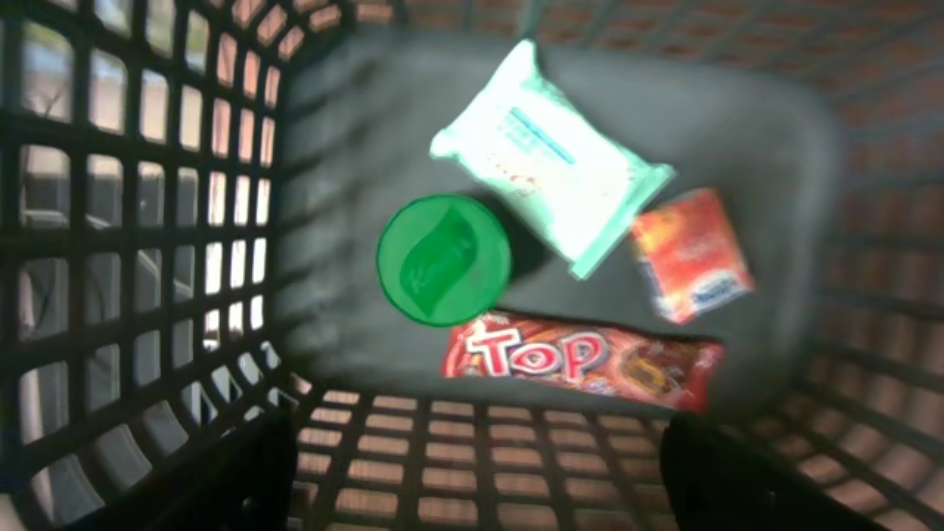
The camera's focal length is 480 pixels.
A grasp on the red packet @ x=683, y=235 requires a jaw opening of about 6cm.
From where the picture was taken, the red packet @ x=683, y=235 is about 30cm away.
